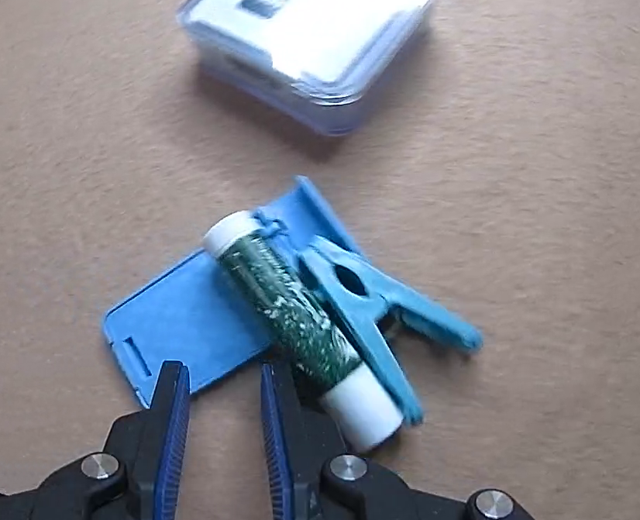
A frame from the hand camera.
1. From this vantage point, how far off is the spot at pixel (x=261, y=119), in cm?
Somewhere near 15.5 centimeters.
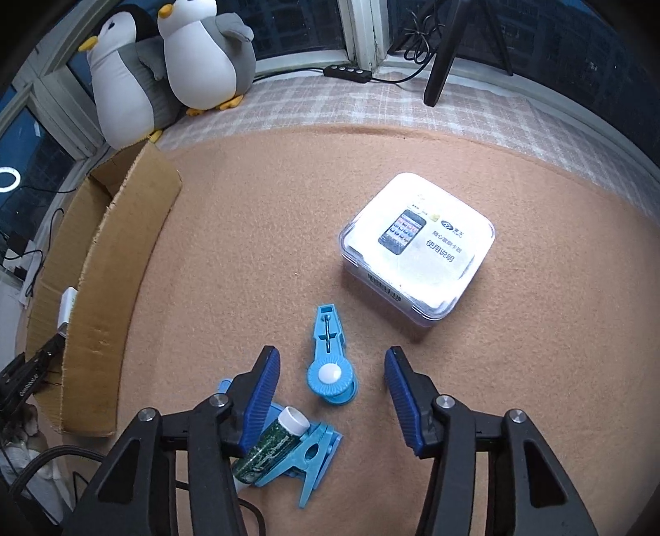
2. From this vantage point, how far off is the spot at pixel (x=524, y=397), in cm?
Somewhere near 10.6 centimeters.
